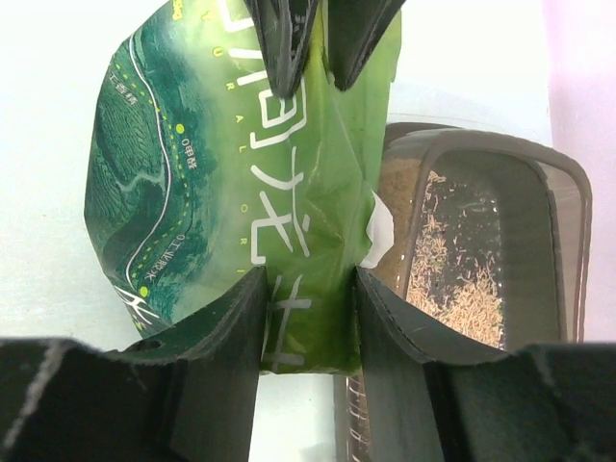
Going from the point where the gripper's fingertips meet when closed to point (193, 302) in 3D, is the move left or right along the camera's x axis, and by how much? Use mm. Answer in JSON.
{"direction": "left", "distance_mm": 54}

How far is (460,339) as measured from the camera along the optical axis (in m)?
0.08

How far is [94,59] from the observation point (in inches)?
11.12

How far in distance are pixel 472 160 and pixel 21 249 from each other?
15.67 inches

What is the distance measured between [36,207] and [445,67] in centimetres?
43.0

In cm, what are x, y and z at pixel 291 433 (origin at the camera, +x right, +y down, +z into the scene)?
(-1.8, 17.3, 32.3)

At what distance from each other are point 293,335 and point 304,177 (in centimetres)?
5.6

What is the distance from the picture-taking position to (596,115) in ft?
1.58

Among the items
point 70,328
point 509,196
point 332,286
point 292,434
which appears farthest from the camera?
point 509,196

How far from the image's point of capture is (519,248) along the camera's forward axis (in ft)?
1.38

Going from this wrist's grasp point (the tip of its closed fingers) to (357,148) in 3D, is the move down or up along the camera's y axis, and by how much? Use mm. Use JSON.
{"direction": "up", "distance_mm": 49}

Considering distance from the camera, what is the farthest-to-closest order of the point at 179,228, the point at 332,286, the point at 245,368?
the point at 179,228
the point at 332,286
the point at 245,368

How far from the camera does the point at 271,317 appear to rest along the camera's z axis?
135 millimetres

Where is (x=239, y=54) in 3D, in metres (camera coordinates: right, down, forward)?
(-0.031, -0.076, 0.160)

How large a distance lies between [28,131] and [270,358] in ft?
0.83

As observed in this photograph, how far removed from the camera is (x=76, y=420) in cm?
3.4

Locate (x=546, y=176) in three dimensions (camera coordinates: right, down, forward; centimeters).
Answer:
(23.0, -5.5, 36.6)

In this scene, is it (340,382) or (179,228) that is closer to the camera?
(179,228)

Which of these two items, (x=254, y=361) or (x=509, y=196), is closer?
(x=254, y=361)

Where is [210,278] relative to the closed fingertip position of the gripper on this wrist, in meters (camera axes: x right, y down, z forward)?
(-0.045, 0.004, 0.022)

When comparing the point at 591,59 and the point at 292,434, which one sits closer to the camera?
the point at 292,434

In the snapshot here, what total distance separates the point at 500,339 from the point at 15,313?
458 millimetres

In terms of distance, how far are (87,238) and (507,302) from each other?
427 millimetres

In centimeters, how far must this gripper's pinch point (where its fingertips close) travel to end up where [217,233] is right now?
4.9

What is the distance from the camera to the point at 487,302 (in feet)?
1.41

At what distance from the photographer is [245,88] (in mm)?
161

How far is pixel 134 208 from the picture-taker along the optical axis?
199mm
